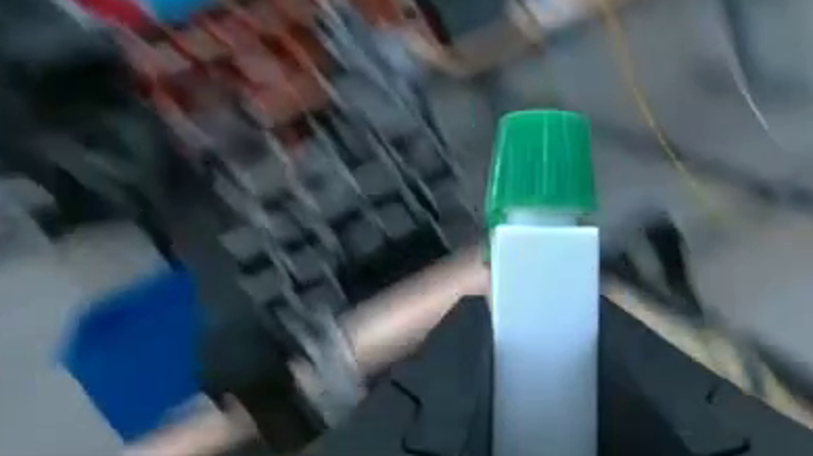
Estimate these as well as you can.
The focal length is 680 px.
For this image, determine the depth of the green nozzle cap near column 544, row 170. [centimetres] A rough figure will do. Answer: 9
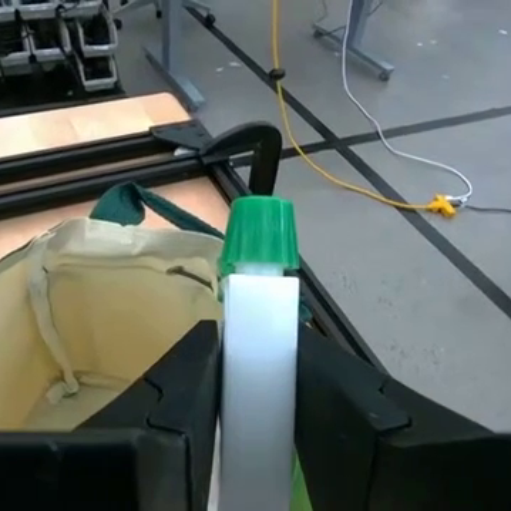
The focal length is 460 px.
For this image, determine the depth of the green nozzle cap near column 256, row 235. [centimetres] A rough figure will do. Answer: 9
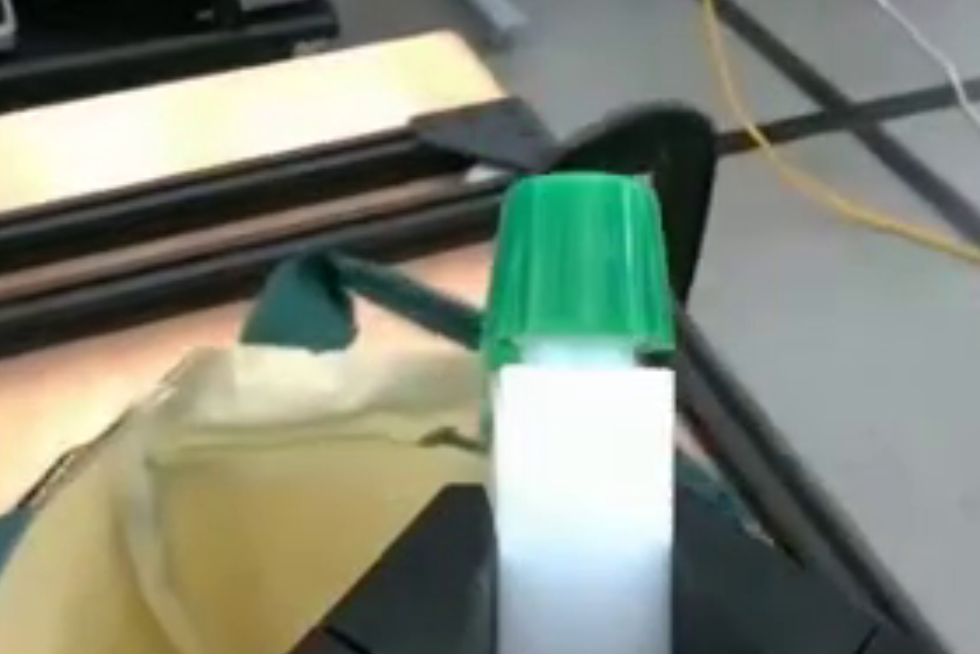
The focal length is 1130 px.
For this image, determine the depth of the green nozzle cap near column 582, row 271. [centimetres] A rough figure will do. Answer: 9
